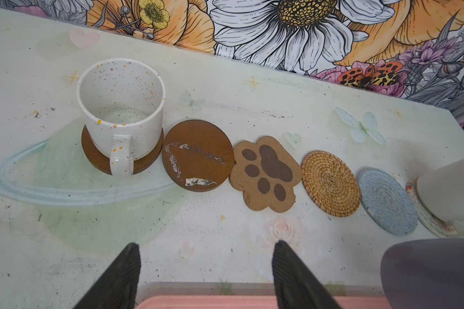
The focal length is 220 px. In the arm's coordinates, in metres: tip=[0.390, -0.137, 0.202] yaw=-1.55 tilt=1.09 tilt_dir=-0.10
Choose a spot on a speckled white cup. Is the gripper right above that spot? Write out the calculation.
Speckled white cup: at (120, 89)
Spot straight below the gripper: (165, 281)
Gap right in the image ≈ -0.085 m
Gap up in the image ≈ 0.192 m
Image right, in the arm's axes = (cos(yaw), sin(yaw)) = (cos(-1.55), sin(-1.55)) = (0.021, -1.000)
Image up, in the arm's axes = (-sin(yaw), cos(yaw)) = (1.000, 0.021)
Move = gap right × image right + gap up × image up = -0.085 × (0.021, -1.000) + 0.192 × (1.000, 0.021) = (0.190, 0.089) m
New position = tip + move = (0.390, -0.137) + (0.190, 0.089) = (0.580, -0.048) m
Distance to move = √(0.190² + 0.089²) = 0.210 m
Lined up (within 0.02 m)? 0.210 ≥ 0.02, so no
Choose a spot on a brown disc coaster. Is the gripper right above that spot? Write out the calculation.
Brown disc coaster: at (197, 150)
Spot straight below the gripper: (165, 281)
Gap right in the image ≈ 0.029 m
Gap up in the image ≈ 0.153 m
Image right, in the arm's axes = (cos(yaw), sin(yaw)) = (cos(-1.55), sin(-1.55)) = (0.021, -1.000)
Image up, in the arm's axes = (-sin(yaw), cos(yaw)) = (1.000, 0.021)
Move = gap right × image right + gap up × image up = 0.029 × (0.021, -1.000) + 0.153 × (1.000, 0.021) = (0.154, -0.026) m
New position = tip + move = (0.390, -0.137) + (0.154, -0.026) = (0.544, -0.163) m
Distance to move = √(0.154² + (-0.026)²) = 0.156 m
Lined up (within 0.02 m)? 0.156 ≥ 0.02, so no
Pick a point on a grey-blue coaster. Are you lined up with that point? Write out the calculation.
Grey-blue coaster: at (387, 204)
Spot straight below the gripper: (165, 281)
Gap right in the image ≈ 0.361 m
Gap up in the image ≈ 0.105 m
Image right, in the arm's axes = (cos(yaw), sin(yaw)) = (cos(-1.55), sin(-1.55)) = (0.021, -1.000)
Image up, in the arm's axes = (-sin(yaw), cos(yaw)) = (1.000, 0.021)
Move = gap right × image right + gap up × image up = 0.361 × (0.021, -1.000) + 0.105 × (1.000, 0.021) = (0.113, -0.359) m
New position = tip + move = (0.390, -0.137) + (0.113, -0.359) = (0.503, -0.496) m
Distance to move = √(0.113² + (-0.359)²) = 0.376 m
Lined up (within 0.02 m)? 0.376 ≥ 0.02, so no
